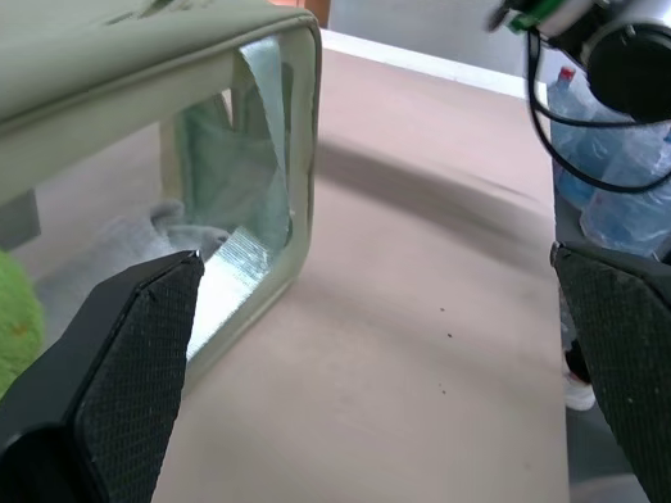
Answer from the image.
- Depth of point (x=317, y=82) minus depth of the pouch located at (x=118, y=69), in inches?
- 4.1 in.
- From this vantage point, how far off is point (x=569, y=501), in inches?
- 8.6 in.
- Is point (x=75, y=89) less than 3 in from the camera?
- No.
